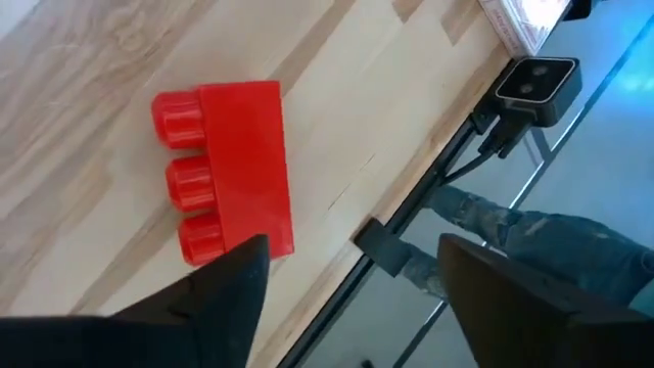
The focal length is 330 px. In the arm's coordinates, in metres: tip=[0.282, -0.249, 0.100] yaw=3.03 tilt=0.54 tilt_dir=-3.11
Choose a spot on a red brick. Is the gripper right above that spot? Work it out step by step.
Red brick: at (236, 165)
Going straight down, the gripper lands at: (274, 189)
Offset right in the image: about -0.019 m
Offset up in the image: about 0.015 m
Image right, in the arm's axes = (cos(yaw), sin(yaw)) = (cos(3.03), sin(3.03)) = (-0.994, 0.111)
Image up, in the arm's axes = (-sin(yaw), cos(yaw)) = (-0.111, -0.994)
Move = offset right * image right + offset up * image up = -0.019 * (-0.994, 0.111) + 0.015 * (-0.111, -0.994) = (0.017, -0.017) m
Target = tip + move = (0.282, -0.249) + (0.017, -0.017) = (0.299, -0.266) m
Distance to move = sqrt(0.017^2 + (-0.017)^2) = 0.024 m
Lined up (within 0.02 m)? 0.024 >= 0.02, so no
